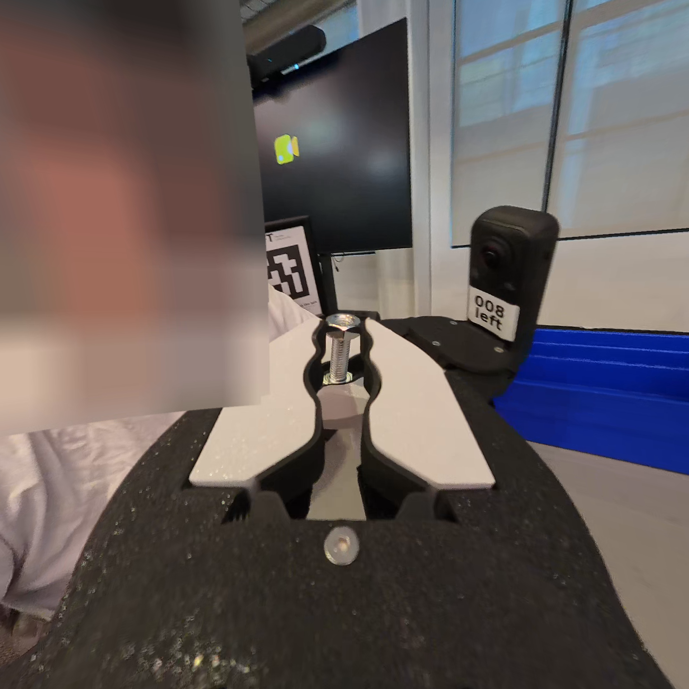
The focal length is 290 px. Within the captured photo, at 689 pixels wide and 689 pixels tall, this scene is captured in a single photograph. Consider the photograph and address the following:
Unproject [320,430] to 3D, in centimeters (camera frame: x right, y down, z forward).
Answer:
(-0.6, 2.2, 7.3)

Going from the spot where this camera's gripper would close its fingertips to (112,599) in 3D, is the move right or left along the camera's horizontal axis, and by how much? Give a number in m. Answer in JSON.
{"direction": "left", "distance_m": 0.035}

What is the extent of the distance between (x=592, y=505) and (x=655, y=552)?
0.180 feet

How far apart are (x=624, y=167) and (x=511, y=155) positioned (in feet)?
2.419

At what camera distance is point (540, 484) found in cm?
6.3

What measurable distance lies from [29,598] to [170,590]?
37.3 centimetres

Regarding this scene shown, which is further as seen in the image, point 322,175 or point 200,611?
point 322,175

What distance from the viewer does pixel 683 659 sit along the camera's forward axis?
0.683 ft

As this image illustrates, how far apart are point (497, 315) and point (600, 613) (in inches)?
6.75

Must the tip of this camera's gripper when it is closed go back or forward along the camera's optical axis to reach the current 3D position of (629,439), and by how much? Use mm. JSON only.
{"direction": "forward", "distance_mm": 206}

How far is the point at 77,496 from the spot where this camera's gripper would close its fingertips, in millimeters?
297

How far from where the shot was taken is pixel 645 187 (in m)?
2.010

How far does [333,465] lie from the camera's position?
1.398 ft

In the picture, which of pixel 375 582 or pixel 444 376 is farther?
pixel 444 376

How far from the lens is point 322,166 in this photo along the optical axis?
1.668m

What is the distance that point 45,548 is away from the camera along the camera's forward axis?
237mm

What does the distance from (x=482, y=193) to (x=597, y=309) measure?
4.378 ft

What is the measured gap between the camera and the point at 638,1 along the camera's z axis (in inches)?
69.38

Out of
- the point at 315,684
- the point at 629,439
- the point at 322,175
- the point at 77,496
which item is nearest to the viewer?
the point at 315,684

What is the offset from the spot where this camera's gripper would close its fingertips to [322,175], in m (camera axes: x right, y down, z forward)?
(-0.128, -0.973, 1.540)

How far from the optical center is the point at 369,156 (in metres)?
1.534

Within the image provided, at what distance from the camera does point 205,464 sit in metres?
0.065

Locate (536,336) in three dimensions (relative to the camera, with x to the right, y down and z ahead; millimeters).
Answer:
(356, -16, 536)

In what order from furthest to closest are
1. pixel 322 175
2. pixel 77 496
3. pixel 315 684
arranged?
pixel 322 175 → pixel 77 496 → pixel 315 684

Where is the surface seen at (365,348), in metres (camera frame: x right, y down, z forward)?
(0.009, 0.002, 0.121)

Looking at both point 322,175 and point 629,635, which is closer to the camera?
point 629,635

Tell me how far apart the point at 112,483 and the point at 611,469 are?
1.839 feet
